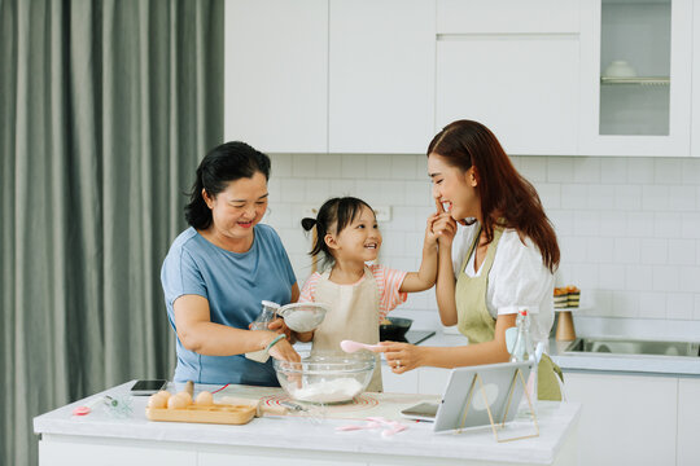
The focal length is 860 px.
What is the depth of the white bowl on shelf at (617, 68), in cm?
350.4
